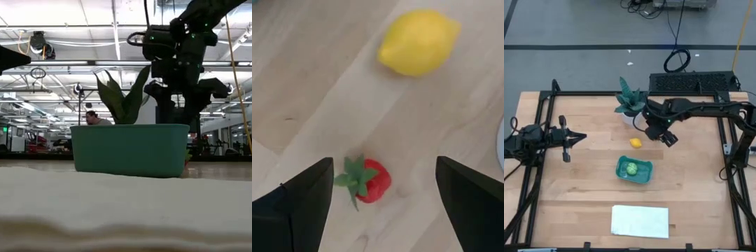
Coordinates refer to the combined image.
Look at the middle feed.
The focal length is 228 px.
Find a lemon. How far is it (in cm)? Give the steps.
Pixel: (418, 42)
Edges: (388, 27), (448, 57)
Size in pixels = √((448 − 388)² + (57 − 27)²) = 67 px
Physical size ≈ 4.5 cm
Depth = focal length × physical size ÷ size in pixels = 228 × 4.5 ÷ 67 = 15.3 cm
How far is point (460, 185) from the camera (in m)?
0.08
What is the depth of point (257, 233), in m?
0.04
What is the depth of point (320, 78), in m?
0.17
